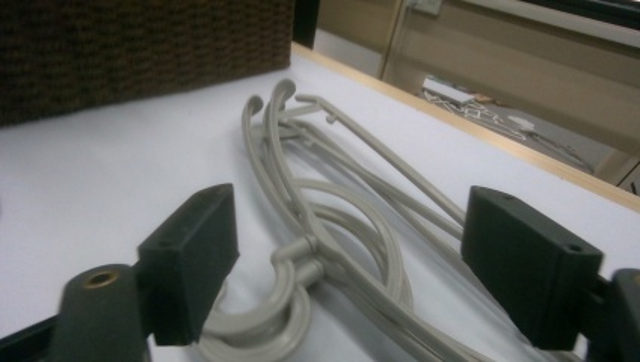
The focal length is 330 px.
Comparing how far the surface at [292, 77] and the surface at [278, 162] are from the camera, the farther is the surface at [292, 77].
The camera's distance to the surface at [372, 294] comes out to 195 mm.
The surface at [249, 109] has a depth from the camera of 352 mm.
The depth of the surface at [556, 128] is 2199 mm.
